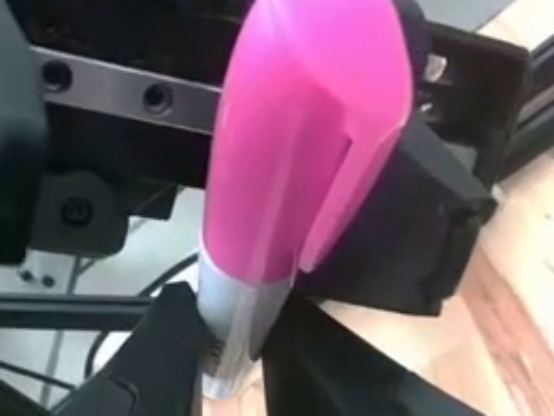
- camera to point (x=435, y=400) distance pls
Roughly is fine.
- about 71 mm
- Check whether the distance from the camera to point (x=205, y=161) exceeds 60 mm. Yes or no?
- yes
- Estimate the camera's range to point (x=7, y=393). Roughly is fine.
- about 556 mm
